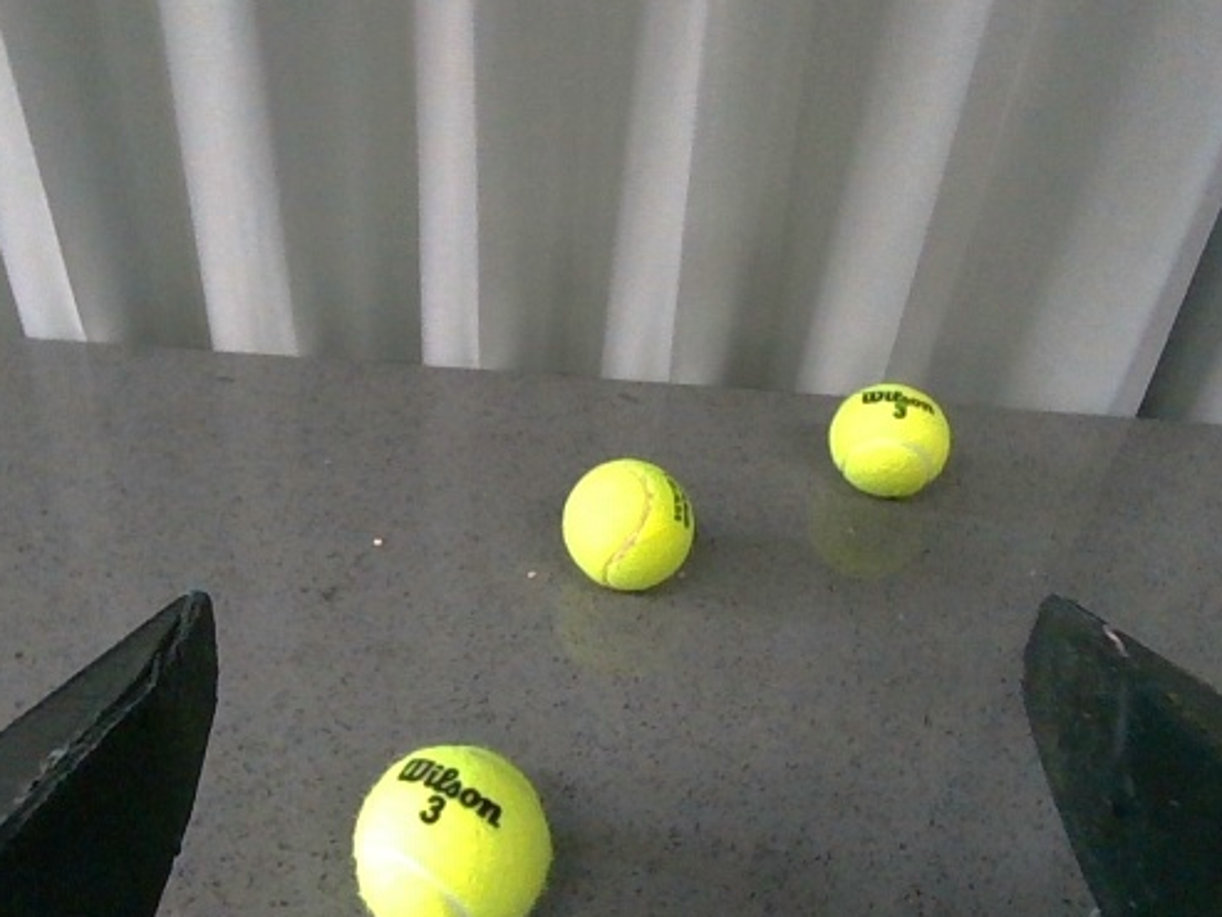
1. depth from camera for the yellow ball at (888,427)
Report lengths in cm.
57.8 cm
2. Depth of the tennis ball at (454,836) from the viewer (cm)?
32.2 cm
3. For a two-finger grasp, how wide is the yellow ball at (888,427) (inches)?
2.7 in
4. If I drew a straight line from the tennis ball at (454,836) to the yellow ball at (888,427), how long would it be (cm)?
37.3 cm
